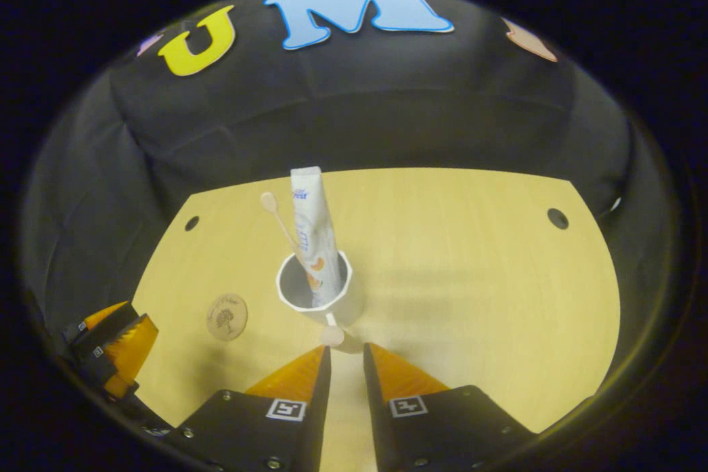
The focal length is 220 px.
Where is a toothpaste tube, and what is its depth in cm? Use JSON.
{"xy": [315, 238], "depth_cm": 16.1}
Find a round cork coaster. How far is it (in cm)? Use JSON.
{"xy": [228, 309], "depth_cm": 31.7}
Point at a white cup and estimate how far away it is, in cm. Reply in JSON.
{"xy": [292, 290], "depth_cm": 21.8}
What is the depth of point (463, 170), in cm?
37.5
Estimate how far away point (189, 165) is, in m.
0.625
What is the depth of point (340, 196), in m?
0.411
